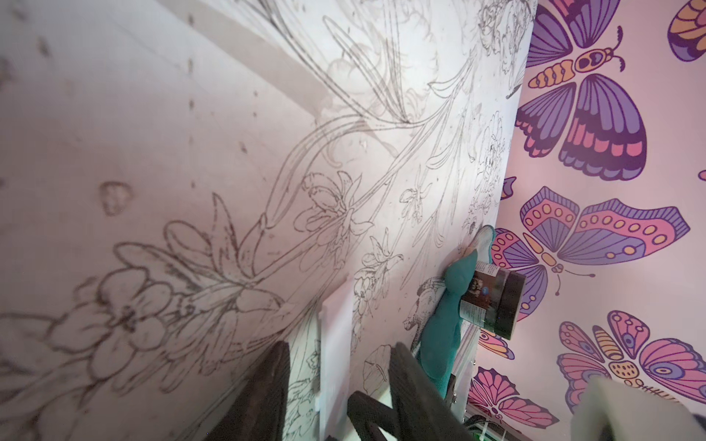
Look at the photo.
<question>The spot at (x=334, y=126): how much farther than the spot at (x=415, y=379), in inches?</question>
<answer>0.9 inches</answer>
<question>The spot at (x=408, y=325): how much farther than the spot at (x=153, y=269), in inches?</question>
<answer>5.5 inches</answer>
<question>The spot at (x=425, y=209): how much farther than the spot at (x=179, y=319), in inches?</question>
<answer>4.5 inches</answer>
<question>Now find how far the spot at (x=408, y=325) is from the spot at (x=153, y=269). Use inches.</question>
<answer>7.3 inches</answer>
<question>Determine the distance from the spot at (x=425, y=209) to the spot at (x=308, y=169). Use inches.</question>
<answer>4.6 inches</answer>
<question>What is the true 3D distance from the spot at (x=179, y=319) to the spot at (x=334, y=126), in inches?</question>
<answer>3.0 inches</answer>
